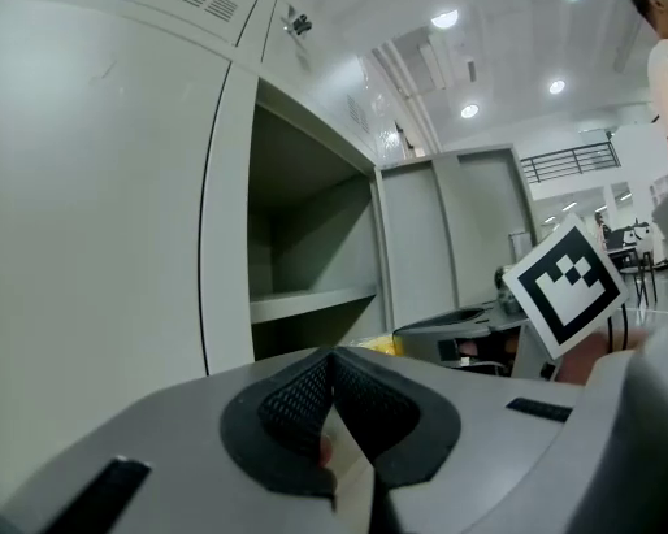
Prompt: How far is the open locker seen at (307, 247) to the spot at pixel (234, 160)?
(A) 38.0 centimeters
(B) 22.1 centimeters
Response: A

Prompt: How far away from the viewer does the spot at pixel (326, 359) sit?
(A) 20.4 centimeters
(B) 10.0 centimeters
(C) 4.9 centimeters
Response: B

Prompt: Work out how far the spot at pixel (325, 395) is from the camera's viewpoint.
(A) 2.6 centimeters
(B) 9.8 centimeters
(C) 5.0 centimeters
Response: B

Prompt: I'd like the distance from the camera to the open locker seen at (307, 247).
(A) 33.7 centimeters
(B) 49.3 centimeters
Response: B

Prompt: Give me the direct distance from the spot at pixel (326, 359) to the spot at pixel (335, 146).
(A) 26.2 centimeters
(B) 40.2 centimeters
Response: A

